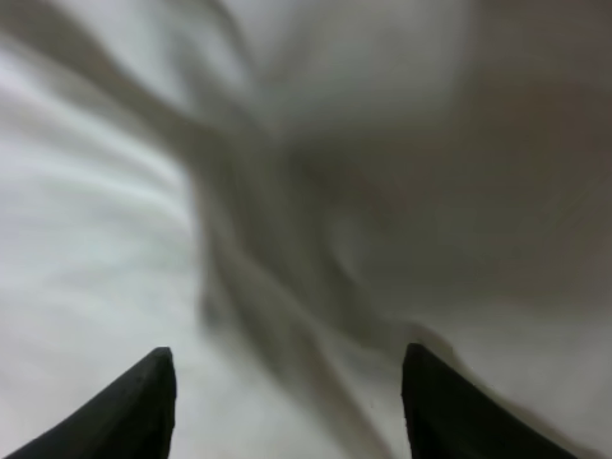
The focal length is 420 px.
Question: Looking at this photo, what's the depth of the surface at 52,64?
Answer: 8.9 cm

Question: How far from the camera would you say the surface at 235,131 is?
Answer: 10.0 cm

Question: What's the camera depth reading for the surface at 79,97?
Answer: 9.2 cm

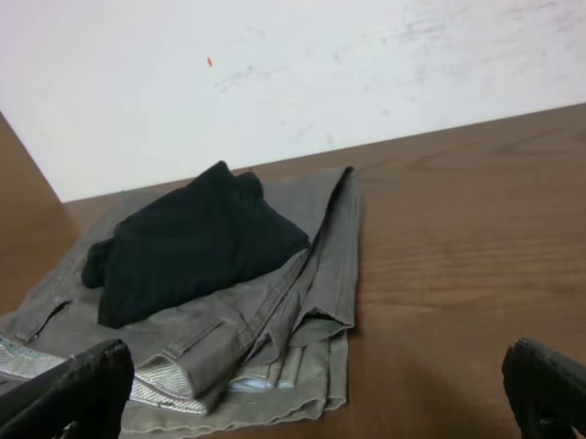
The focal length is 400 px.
Question: Looking at this photo, what's the depth of the surface at 62,315?
Answer: 31.9 cm

Question: How far from the camera would you say the surface at 60,246 is?
Answer: 57.8 cm

Question: What's the camera depth reading for the surface at 180,306?
Answer: 30.9 cm

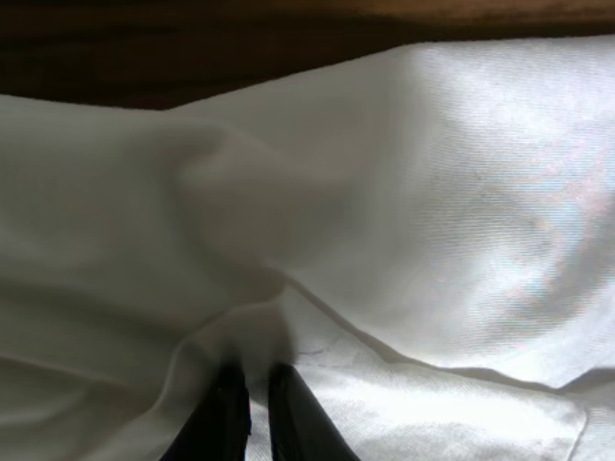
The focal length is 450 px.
Question: Looking at this photo, what's the depth of the surface at 487,251?
Answer: 10.4 cm

Question: How far from the camera would you say the surface at 48,161 is?
Answer: 6.9 cm

Question: What's the camera depth reading for the surface at 25,59?
Answer: 6.5 cm

